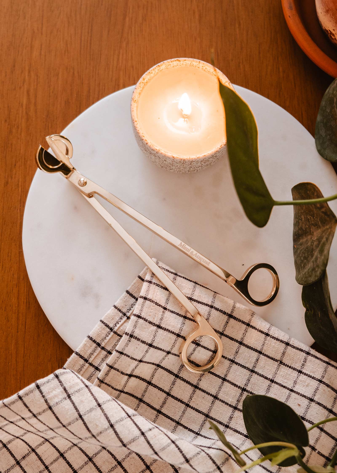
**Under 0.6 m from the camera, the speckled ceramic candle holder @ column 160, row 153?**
Yes

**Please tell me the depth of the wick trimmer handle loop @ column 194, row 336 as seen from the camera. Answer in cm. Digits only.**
39.5

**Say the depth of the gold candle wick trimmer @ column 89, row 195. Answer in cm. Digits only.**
41.2

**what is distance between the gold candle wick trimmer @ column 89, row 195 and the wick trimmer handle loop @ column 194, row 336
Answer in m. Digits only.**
0.137

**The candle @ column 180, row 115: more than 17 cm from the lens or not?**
Yes

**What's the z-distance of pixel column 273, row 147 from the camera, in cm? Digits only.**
42.4

